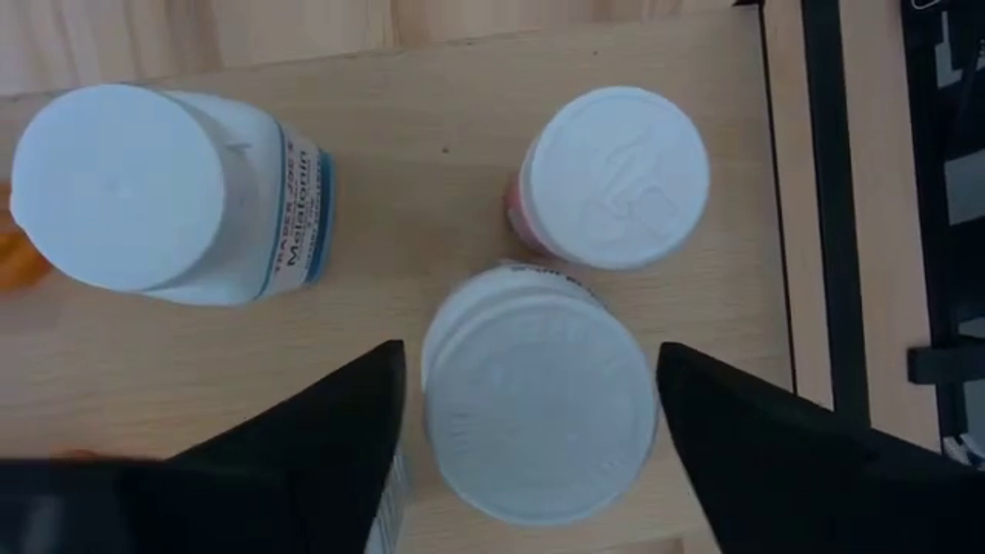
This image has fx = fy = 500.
Which of the image's two halves, left or right, should you print if you want the white-labelled bottle @ 154,194 out of the print?
Answer:
right
Sweeping across the image from its right edge, which of the white-labelled bottle @ 154,194 or the wide white bottle @ 537,391 would the gripper draw level with first?
Answer:
the wide white bottle
